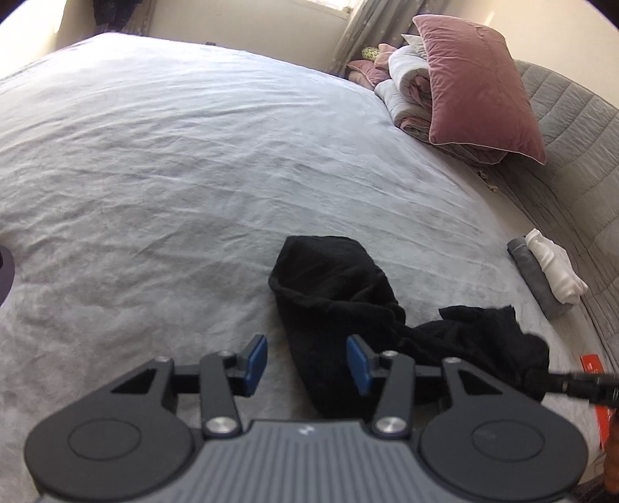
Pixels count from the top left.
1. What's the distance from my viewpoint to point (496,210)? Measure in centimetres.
67.8 cm
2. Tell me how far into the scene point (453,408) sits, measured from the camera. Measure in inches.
2.5 in
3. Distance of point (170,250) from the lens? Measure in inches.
9.4 in
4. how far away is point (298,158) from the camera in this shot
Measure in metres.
0.436 m
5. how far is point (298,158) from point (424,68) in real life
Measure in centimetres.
72.5 cm
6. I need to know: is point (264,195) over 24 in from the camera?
no
